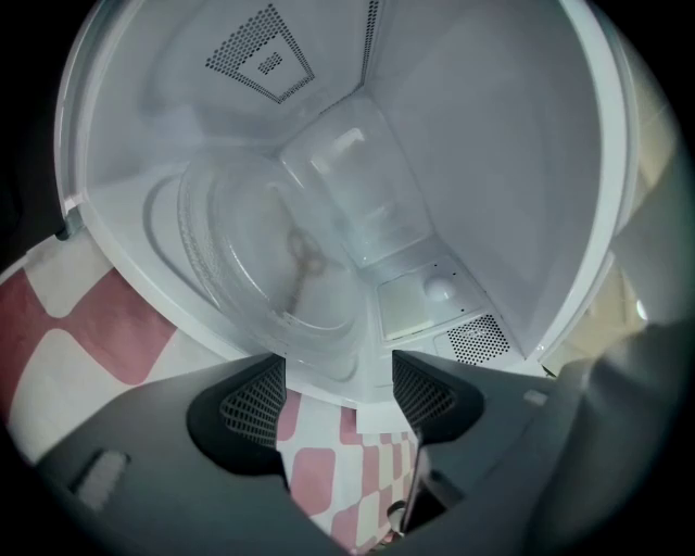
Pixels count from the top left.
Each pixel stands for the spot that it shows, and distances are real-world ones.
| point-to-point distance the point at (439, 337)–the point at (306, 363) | 14.3 cm. |
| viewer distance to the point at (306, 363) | 11.8 cm. |
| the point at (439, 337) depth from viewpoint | 16.2 cm. |
